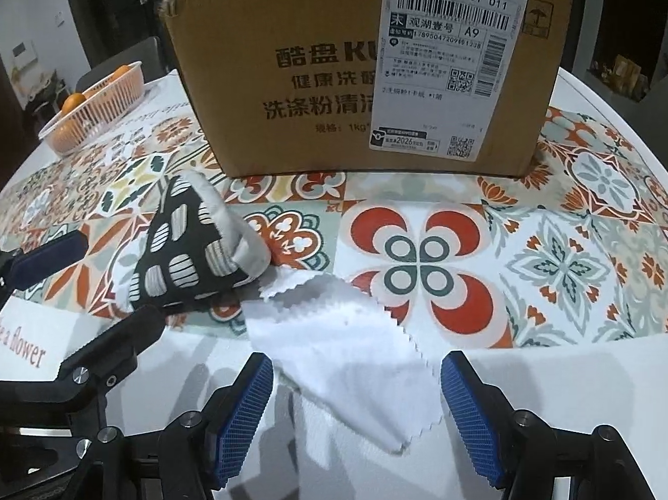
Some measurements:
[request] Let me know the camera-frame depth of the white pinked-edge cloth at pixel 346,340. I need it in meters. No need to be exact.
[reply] I'd estimate 0.14 m.
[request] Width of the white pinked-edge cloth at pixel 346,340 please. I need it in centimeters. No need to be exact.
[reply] That'd be about 6 cm.
